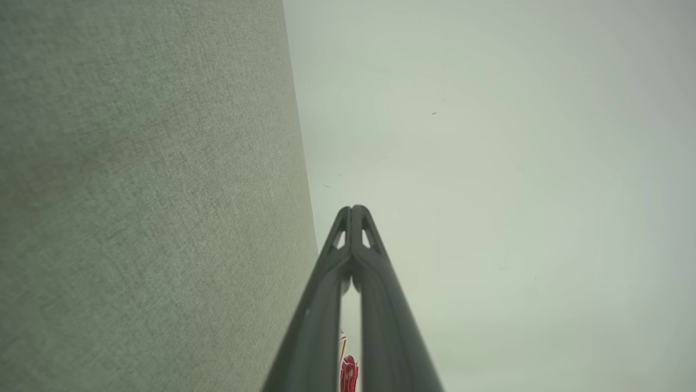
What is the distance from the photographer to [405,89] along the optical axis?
462 millimetres

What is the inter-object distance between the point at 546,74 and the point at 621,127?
179 mm

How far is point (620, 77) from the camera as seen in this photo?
41.6cm

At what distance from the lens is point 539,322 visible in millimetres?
639

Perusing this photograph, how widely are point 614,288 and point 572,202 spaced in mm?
278

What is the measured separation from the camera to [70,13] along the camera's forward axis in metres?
0.107

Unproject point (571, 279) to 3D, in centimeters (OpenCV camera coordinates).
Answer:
(51.6, 16.5, 58.9)

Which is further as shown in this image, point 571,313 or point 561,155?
point 571,313

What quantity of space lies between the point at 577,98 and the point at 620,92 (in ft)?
0.236

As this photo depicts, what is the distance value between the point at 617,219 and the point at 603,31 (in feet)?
1.214

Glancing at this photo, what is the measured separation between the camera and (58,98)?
0.106 metres

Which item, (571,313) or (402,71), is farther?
(571,313)

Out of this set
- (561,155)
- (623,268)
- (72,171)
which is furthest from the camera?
(623,268)

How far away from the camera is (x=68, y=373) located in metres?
0.111

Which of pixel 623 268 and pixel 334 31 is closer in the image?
pixel 334 31

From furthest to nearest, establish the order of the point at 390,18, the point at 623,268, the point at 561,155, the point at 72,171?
the point at 623,268
the point at 561,155
the point at 390,18
the point at 72,171

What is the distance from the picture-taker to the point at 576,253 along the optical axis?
565mm

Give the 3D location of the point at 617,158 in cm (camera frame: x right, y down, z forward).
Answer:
(50.9, -9.4, 47.2)

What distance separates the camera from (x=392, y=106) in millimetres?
477

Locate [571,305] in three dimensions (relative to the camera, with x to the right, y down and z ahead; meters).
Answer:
(0.542, 0.237, 0.615)

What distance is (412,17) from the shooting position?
0.417 meters

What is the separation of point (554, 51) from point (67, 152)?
602 millimetres

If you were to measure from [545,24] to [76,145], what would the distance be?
0.586 m
